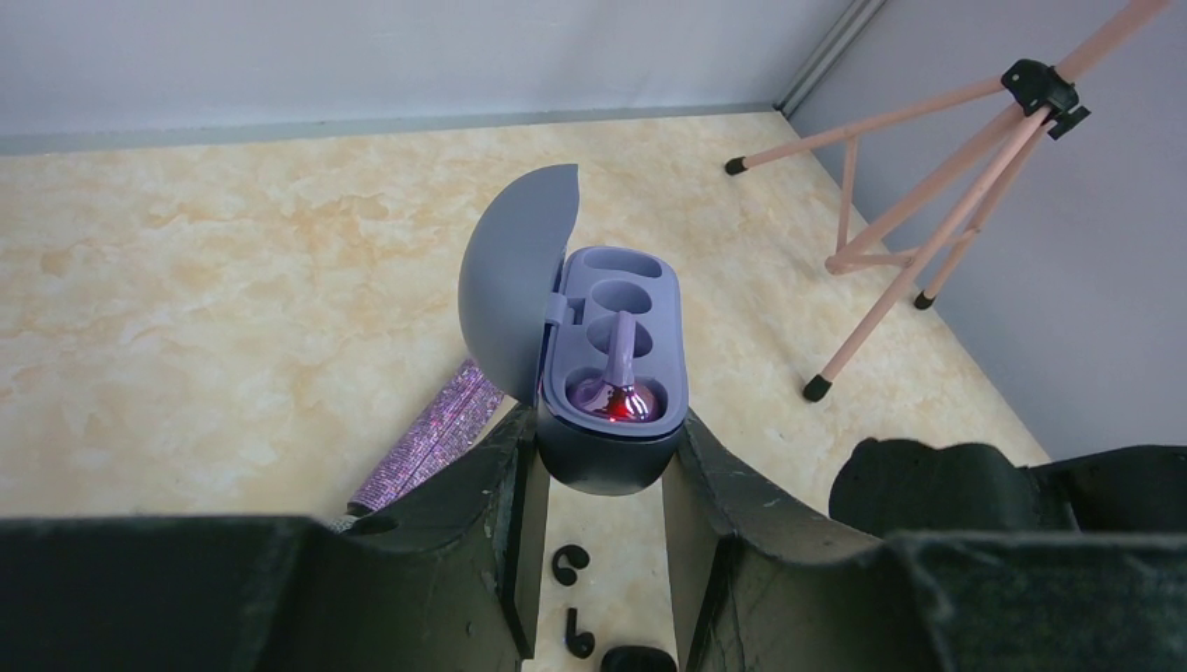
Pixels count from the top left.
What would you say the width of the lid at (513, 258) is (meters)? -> 0.018
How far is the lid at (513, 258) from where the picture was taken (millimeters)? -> 112
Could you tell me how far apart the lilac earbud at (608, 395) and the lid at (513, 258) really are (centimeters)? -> 3.1
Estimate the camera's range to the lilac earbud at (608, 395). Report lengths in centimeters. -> 10.7
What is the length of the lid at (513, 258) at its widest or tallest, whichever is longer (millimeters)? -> 43
